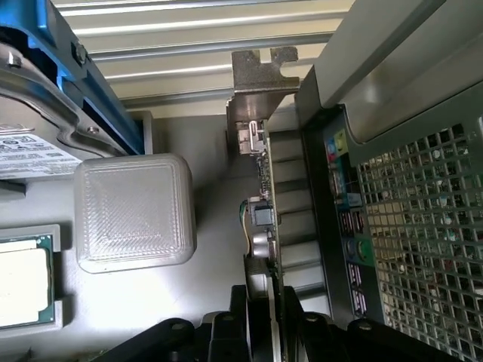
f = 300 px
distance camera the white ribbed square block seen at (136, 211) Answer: approx. 7.5 cm
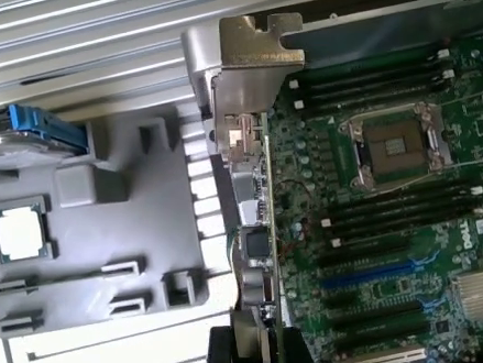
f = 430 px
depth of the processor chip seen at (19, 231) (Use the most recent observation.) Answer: approx. 41.9 cm
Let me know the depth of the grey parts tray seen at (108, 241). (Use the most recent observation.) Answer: approx. 43.5 cm
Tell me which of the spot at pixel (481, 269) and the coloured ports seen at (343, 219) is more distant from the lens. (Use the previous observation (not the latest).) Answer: the coloured ports seen at (343, 219)
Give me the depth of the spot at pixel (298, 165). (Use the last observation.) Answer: approx. 42.9 cm
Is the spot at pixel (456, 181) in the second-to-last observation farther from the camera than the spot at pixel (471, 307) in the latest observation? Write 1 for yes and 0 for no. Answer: 0
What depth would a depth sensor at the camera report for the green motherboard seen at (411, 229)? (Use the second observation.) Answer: approx. 42.8 cm
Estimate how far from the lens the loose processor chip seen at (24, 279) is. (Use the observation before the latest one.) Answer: approx. 18.3 cm
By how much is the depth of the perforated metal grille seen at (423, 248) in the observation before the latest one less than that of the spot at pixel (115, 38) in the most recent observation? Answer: 31.5 cm
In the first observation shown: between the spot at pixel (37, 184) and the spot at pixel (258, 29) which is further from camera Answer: the spot at pixel (258, 29)
